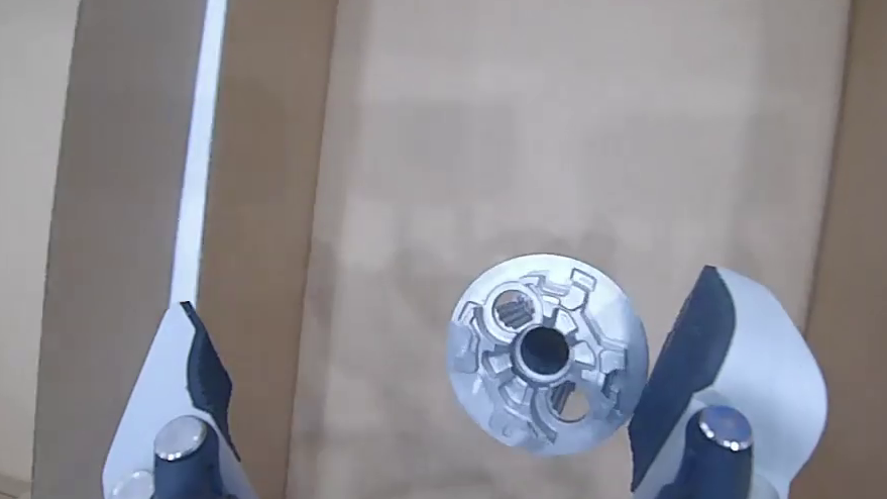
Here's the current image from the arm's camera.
object width the silver flanged hub located at <545, 362> (mm):
43
camera-to-silver flanged hub located at <545, 362> distance (mm):
103
